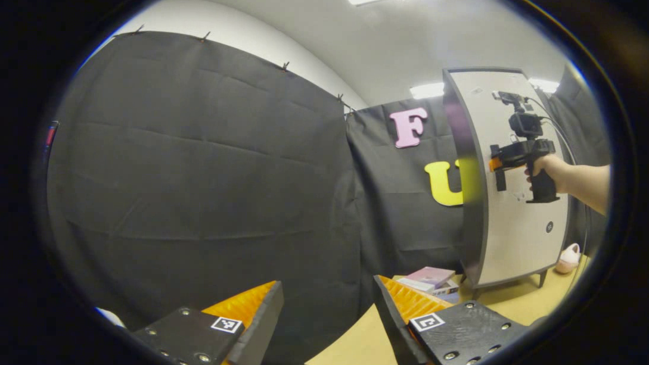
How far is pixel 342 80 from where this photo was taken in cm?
259.4

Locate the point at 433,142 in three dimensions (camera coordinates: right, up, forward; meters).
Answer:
(0.760, 0.312, 1.143)

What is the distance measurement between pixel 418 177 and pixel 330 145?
632 mm

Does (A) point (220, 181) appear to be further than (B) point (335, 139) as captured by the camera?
No

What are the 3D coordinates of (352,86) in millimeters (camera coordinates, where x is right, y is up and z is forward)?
(488, 1887, 2869)

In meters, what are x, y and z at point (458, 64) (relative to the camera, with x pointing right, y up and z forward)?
(1.979, 1.949, 1.713)

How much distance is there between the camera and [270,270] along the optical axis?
73.1 centimetres

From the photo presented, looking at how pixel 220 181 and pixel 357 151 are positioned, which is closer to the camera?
pixel 220 181

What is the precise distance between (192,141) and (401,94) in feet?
11.43

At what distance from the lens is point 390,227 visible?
1129mm

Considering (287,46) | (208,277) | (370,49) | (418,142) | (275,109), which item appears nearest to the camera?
(208,277)

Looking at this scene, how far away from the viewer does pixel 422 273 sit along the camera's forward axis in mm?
722

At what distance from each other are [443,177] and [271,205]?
1.03m

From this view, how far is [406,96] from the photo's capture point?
3013mm

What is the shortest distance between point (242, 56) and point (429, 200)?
1437mm

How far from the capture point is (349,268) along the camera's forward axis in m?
1.12

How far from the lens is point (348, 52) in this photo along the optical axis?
6.552ft

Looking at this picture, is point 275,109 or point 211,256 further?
point 275,109

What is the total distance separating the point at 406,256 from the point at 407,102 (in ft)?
4.32

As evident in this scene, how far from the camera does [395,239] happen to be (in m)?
1.09

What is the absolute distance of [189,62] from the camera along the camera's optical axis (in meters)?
0.49

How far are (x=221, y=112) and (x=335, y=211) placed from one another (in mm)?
882

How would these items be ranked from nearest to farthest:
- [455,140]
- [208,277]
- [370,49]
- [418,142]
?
[208,277] < [455,140] < [418,142] < [370,49]
